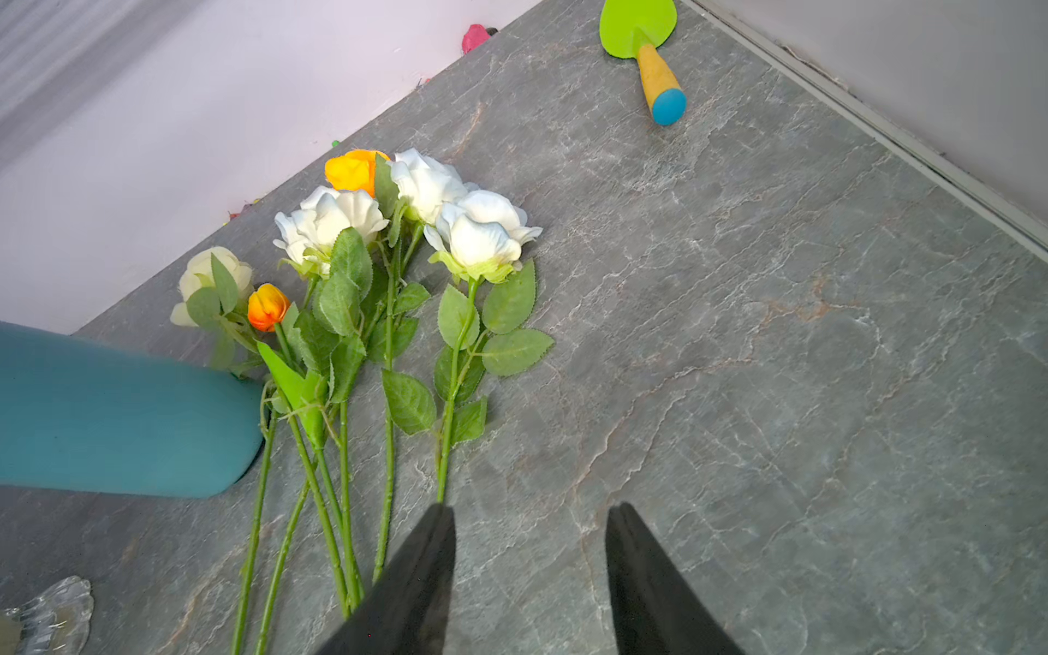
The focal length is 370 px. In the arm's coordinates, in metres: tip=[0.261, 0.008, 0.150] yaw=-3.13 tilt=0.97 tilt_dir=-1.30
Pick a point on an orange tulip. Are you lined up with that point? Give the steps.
Orange tulip: at (267, 303)
Going straight down, the gripper lands at: (610, 521)
Gap right in the image: about -0.284 m
Gap up in the image: about 0.158 m
Image right, in the arm's axes = (cos(yaw), sin(yaw)) = (cos(-3.13), sin(-3.13)) = (-1.000, -0.012)
Image up, in the arm's axes = (-sin(yaw), cos(yaw)) = (0.012, -1.000)
Move = gap right * image right + gap up * image up = -0.284 * (-1.000, -0.012) + 0.158 * (0.012, -1.000) = (0.286, -0.155) m
New position = tip + move = (0.261, 0.008) + (0.286, -0.155) = (0.547, -0.147) m
Distance to move = sqrt(0.286^2 + (-0.155)^2) = 0.325 m
Lined up (within 0.02 m)? 0.325 >= 0.02, so no
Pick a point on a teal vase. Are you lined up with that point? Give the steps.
Teal vase: at (118, 421)
Going straight down, the gripper lands at: (610, 521)
Gap right in the image: about -0.298 m
Gap up in the image: about 0.050 m
Image right, in the arm's axes = (cos(yaw), sin(yaw)) = (cos(-3.13), sin(-3.13)) = (-1.000, -0.012)
Image up, in the arm's axes = (-sin(yaw), cos(yaw)) = (0.012, -1.000)
Move = gap right * image right + gap up * image up = -0.298 * (-1.000, -0.012) + 0.050 * (0.012, -1.000) = (0.299, -0.046) m
New position = tip + move = (0.261, 0.008) + (0.299, -0.046) = (0.560, -0.038) m
Distance to move = sqrt(0.299^2 + (-0.046)^2) = 0.303 m
Lined up (within 0.02 m)? 0.303 >= 0.02, so no
